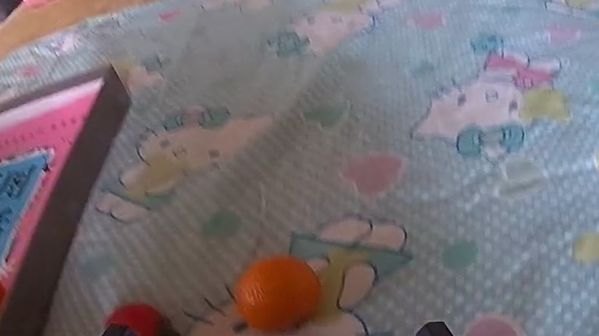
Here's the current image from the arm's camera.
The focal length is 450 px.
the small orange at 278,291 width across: 0.039 m.
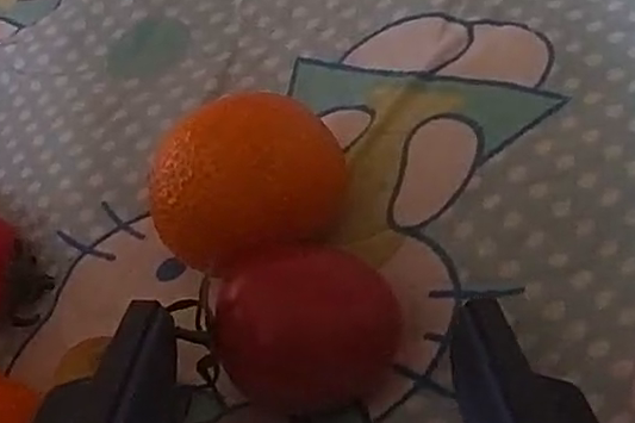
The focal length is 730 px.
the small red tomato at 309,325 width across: 0.031 m.
